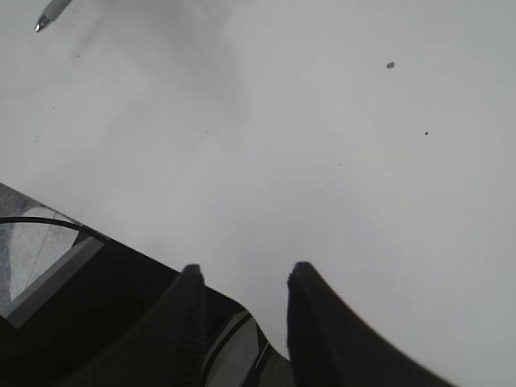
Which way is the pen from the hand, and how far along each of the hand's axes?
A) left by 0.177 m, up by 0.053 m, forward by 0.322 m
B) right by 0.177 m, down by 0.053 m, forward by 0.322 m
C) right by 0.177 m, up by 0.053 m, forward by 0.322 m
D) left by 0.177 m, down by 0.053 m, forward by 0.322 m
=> A
